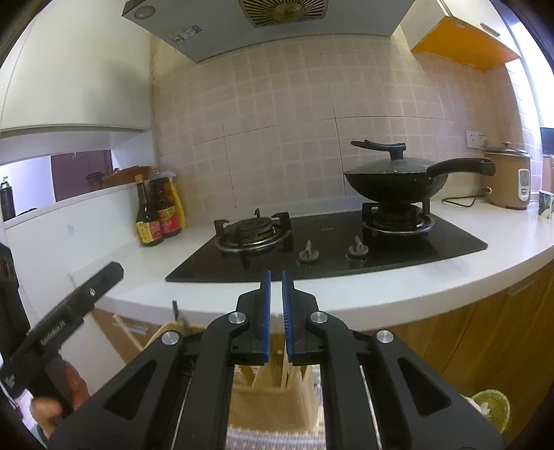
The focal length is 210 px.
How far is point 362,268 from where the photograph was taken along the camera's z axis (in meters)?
0.35

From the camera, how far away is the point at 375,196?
485mm

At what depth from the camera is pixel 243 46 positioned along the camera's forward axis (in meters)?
0.67

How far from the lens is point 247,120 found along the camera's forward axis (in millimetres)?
770

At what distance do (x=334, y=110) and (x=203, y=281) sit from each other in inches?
28.93

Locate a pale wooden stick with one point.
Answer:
[284, 375]

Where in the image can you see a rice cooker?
(507, 180)

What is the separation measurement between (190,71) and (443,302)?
1.15m

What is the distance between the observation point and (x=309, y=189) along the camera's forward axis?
815mm

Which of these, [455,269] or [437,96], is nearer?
[455,269]

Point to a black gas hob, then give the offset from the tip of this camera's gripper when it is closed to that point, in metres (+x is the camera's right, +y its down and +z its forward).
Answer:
(332, 249), offset (0.120, 0.017, 0.319)

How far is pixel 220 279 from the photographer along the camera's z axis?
1.299ft

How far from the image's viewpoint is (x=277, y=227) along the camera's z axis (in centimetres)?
60.2

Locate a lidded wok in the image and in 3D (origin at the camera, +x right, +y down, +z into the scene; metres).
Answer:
(395, 176), at (0.252, -0.103, 0.393)

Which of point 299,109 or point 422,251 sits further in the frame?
point 299,109

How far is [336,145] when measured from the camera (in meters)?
0.75

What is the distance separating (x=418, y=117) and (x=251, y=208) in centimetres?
81.9

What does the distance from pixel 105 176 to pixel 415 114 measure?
4.542 ft

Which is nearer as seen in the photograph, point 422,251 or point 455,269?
point 455,269

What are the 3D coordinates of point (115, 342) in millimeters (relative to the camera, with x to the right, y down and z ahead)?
(-509, 371, 450)

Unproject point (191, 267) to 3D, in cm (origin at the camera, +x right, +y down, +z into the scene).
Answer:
(-19.9, 9.9, 46.7)
